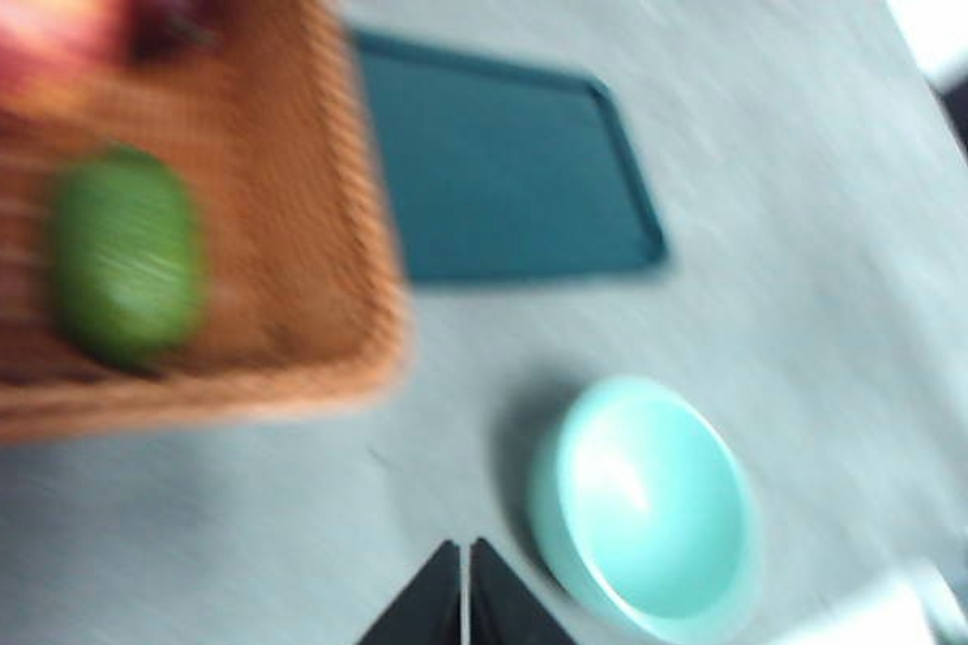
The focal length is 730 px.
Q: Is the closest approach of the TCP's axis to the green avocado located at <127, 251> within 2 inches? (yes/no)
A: No
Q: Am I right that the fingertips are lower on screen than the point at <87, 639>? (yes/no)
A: No
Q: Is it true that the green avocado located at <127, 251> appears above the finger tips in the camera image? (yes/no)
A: Yes
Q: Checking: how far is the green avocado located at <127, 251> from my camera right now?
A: 9.7 inches
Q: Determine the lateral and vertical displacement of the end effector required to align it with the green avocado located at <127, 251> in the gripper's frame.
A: Left 4.5 inches, up 1.1 inches
